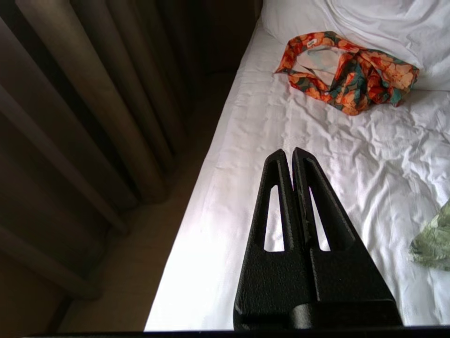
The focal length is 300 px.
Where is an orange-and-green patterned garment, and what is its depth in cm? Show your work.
Location: (369, 78)
Edges: (333, 106), (358, 46)
Apparent size = sqrt((358 - 333)^2 + (106 - 46)^2) = 65 px
True size ≈ 20.1 cm
Depth = focal length * true size / apparent size = 300 * 20.1 / 65 = 92.8 cm
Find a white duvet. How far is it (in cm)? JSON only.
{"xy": [399, 154], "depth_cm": 79.9}
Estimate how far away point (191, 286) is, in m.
0.621
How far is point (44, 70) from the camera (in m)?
0.985
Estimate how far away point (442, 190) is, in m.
0.710
